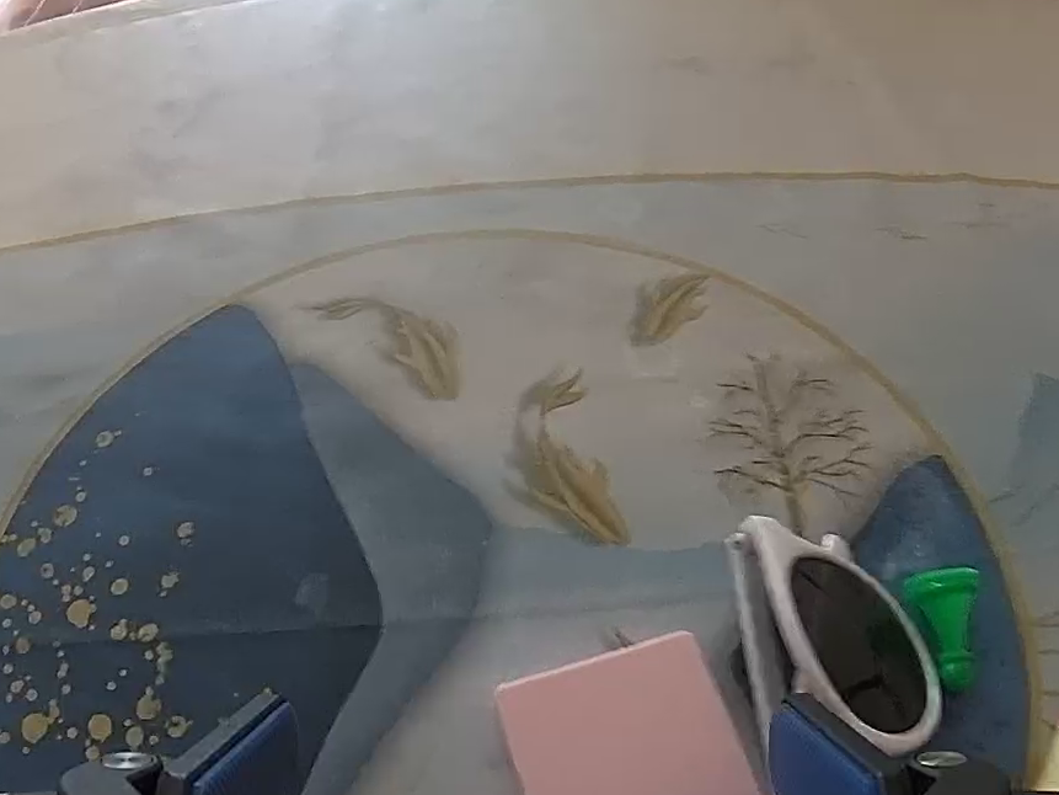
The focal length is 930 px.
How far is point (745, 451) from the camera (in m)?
0.220
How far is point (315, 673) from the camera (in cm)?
18.7
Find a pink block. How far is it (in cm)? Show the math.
Pixel: (630, 759)
Edge pixels: (523, 792), (731, 722)
Size in pixels = √((731 - 523)² + (792 - 722)²) = 219 px
True size ≈ 4.1 cm
Depth = focal length · true size / size in pixels = 930 · 4.1 / 219 = 17.4 cm
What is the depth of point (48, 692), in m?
0.183
